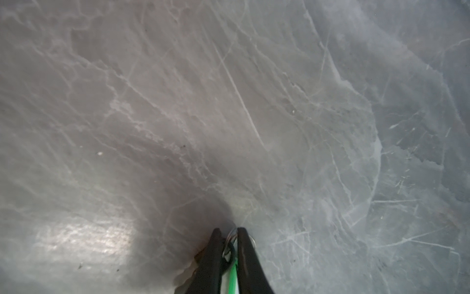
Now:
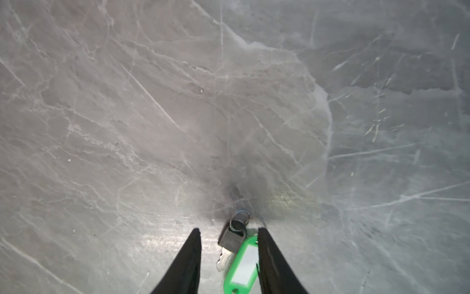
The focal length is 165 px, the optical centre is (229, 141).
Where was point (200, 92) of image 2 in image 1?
[292, 112]
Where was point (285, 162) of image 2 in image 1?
[343, 200]
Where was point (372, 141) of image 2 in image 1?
[397, 193]
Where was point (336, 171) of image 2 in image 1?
[373, 214]
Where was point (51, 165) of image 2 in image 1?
[62, 155]
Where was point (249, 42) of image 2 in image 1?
[342, 79]
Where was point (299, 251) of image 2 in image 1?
[335, 284]
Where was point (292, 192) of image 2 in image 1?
[341, 229]
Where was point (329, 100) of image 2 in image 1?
[382, 152]
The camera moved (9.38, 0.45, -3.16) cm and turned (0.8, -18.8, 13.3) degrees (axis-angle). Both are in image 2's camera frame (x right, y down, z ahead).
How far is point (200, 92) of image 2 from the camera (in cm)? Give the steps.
Match in image 1: (292, 112)
Lens distortion: small
With the camera's turn undone = (292, 112) rotated by (-0.8, 18.8, -13.3) degrees = (354, 85)
Disparity in x = 354 - 200 = 154 px
Pixels from centre = 354 - 229 = 125 px
Depth = (focal length · move right - pixels from centre · move ahead) / disparity = (165 · 9.38 - 125 · (-3.16)) / 154 = (1547.7 - (-395)) / 154 = 1942.7 / 154 = 12.6 cm
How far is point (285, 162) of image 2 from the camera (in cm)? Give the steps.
Match in image 1: (343, 200)
Lens distortion: small
With the camera's turn undone = (343, 200) rotated by (-0.8, 18.8, -13.3) degrees = (470, 180)
Disparity in x = 470 - 285 = 185 px
Pixels from centre = 470 - 229 = 241 px
Depth = (focal length · move right - pixels from centre · move ahead) / disparity = (165 · 9.38 - 241 · (-3.16)) / 185 = (1547.7 - (-761.56)) / 185 = 2309.26 / 185 = 12.5 cm
